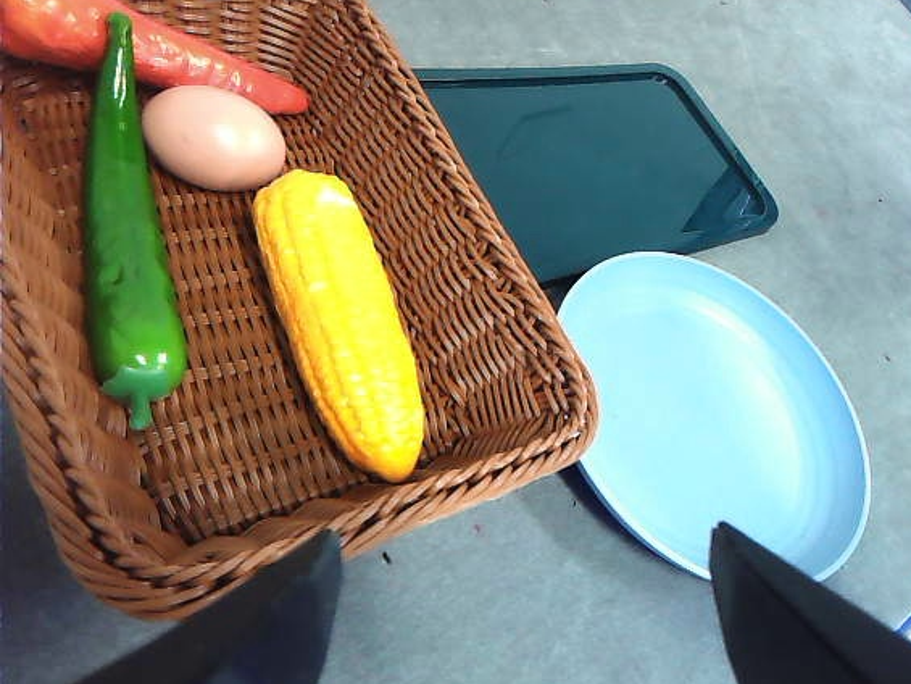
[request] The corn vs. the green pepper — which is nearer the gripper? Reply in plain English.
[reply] The corn is nearest.
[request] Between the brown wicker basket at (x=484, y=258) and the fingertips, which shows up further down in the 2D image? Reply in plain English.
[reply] In the 2D image, the fingertips appear further down.
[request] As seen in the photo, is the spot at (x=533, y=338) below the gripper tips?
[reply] No.
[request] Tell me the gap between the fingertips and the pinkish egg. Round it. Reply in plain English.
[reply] Something like 27 cm.
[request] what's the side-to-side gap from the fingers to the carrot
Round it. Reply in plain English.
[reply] 16 cm to the left, more or less.
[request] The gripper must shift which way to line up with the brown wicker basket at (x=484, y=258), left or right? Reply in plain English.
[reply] Easy: left.
